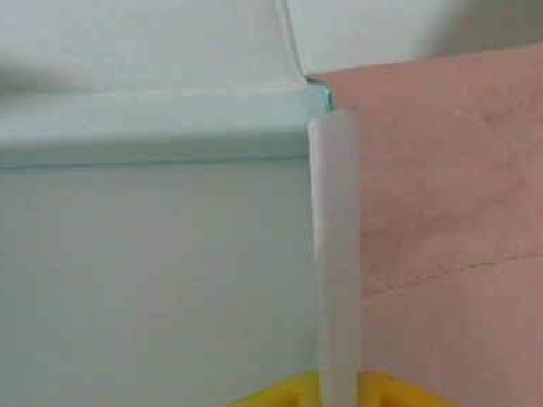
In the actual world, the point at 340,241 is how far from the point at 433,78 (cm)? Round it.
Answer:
Just about 11 centimetres.
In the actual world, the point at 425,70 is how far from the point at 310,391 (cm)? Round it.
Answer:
Just about 12 centimetres.
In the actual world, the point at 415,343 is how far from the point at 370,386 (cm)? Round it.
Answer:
Just about 8 centimetres.
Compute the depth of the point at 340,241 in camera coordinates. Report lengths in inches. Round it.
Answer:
About 3 inches.
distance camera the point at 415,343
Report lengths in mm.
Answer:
Its depth is about 159 millimetres.
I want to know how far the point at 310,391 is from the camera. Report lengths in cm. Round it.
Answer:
Roughly 8 centimetres.
